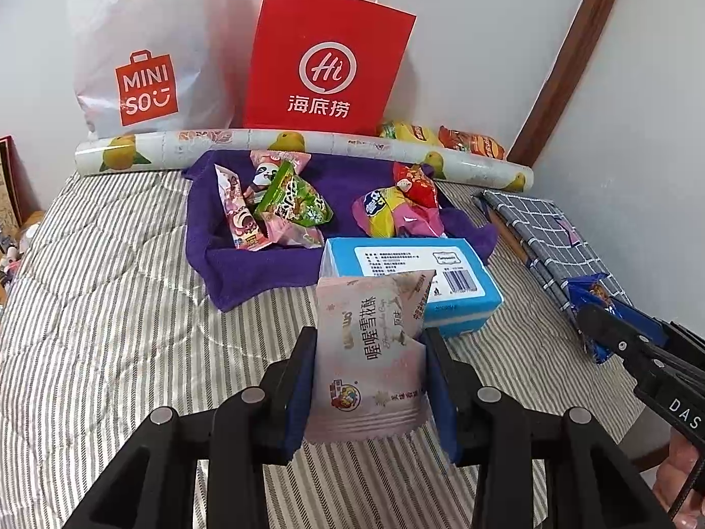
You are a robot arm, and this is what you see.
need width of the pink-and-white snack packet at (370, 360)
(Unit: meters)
0.037 meters.
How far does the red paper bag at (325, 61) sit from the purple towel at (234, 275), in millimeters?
331 millimeters.
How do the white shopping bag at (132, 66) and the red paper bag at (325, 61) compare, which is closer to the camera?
The white shopping bag.
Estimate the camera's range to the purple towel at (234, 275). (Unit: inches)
10.2 inches.
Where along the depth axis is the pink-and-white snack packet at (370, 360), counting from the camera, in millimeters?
99 millimeters.
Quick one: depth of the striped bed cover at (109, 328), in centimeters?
19.8 centimeters.
